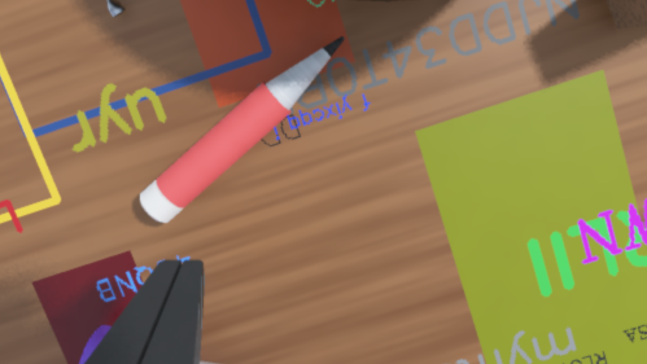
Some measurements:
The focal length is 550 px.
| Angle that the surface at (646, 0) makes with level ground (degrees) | 90 |
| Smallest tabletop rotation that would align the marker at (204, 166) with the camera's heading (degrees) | 51 |
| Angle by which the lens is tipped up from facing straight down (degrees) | 13 |
